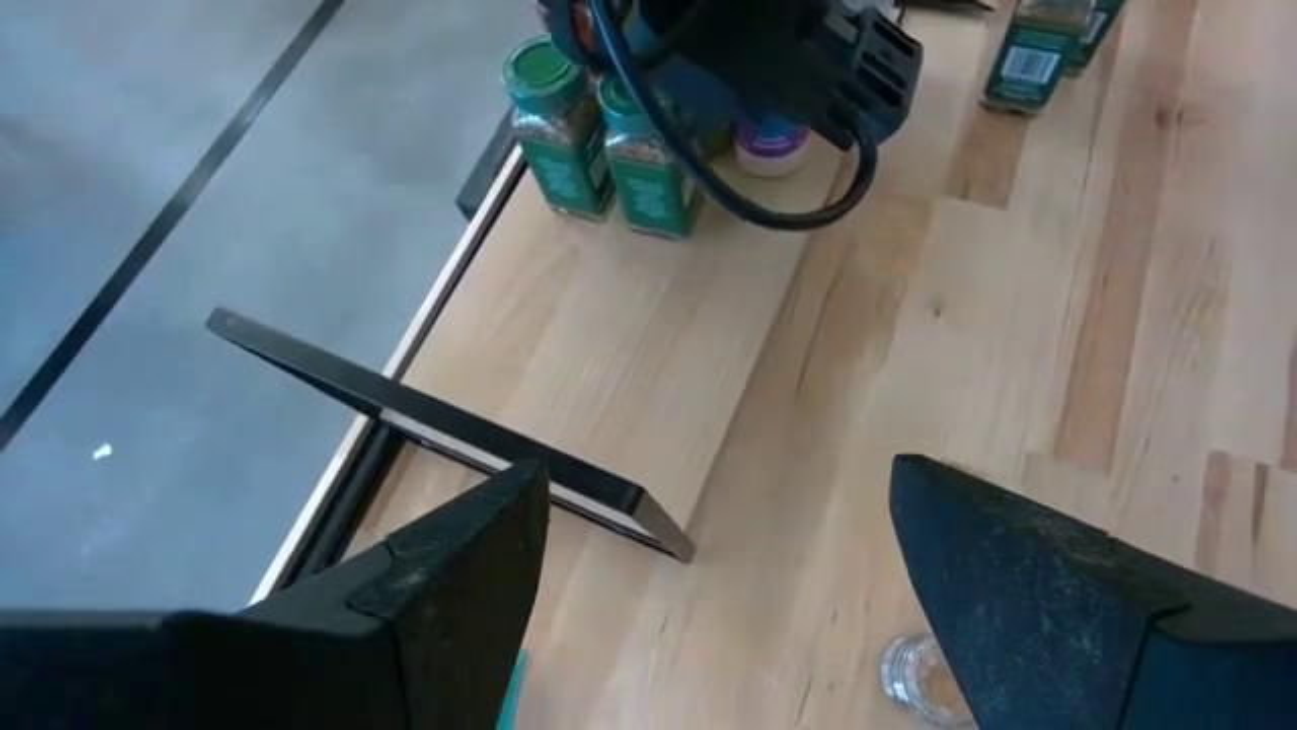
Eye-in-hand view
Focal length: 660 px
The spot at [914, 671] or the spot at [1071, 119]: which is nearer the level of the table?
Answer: spot at [1071, 119]
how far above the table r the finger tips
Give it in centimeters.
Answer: 28
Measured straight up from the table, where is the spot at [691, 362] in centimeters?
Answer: 4
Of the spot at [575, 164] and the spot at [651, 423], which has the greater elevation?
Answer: spot at [575, 164]
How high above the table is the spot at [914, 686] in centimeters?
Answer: 5
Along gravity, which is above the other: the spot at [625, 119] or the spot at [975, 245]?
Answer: spot at [625, 119]
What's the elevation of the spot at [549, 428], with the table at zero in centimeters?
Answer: 5
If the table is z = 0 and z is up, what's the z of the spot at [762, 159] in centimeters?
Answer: 6
